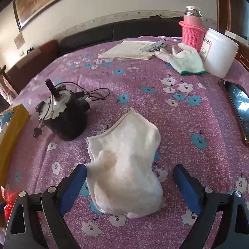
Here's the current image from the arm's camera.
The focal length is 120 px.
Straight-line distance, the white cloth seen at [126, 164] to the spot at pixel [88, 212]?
Around 2.9in
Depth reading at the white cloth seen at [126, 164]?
Around 3.7in
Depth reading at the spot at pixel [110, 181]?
Around 3.7in
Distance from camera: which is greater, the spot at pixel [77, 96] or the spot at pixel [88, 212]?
The spot at pixel [77, 96]
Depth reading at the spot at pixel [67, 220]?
Around 3.5in
